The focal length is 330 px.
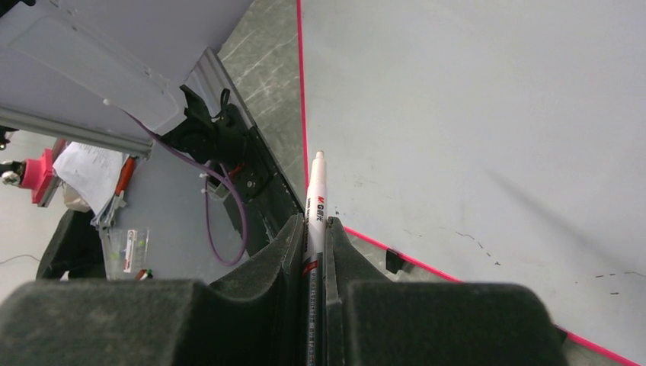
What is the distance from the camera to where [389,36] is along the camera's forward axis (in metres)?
0.277

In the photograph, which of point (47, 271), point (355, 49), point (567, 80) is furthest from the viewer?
point (47, 271)

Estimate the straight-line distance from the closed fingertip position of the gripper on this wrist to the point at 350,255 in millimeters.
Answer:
57

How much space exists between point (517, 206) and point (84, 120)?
2.690 ft

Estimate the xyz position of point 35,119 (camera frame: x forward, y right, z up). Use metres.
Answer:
(0.636, -0.572, 0.121)

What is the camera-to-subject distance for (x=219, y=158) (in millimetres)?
530

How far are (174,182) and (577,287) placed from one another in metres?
0.699

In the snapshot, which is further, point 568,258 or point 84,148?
point 84,148

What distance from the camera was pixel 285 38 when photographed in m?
0.577

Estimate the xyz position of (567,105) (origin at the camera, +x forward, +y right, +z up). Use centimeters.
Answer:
(20.9, 15.2, 4.8)

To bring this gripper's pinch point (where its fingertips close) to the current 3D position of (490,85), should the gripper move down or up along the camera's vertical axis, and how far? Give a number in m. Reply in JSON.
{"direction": "up", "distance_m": 0.088}

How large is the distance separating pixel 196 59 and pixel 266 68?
0.801 ft

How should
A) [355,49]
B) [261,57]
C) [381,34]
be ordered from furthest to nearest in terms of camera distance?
[261,57], [355,49], [381,34]

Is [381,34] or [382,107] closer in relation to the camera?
[381,34]

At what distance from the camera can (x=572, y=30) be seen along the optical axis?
195 mm

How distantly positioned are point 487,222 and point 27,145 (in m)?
1.949

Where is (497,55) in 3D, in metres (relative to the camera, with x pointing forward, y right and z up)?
(0.227, 0.116, 0.087)

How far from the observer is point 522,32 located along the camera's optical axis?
0.212 metres

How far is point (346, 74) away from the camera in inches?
12.63

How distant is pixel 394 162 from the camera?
31.6cm

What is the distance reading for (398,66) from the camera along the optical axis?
0.922 feet

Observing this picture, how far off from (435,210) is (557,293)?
111 mm

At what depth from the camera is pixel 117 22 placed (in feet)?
2.003

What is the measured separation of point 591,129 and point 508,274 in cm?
13.0

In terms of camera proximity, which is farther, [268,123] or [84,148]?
[84,148]

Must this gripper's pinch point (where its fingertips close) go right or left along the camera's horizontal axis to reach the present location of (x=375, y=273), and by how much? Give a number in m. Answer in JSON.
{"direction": "right", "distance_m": 0.017}

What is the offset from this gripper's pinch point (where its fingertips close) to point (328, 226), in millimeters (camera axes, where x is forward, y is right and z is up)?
(-26, 6, 2)
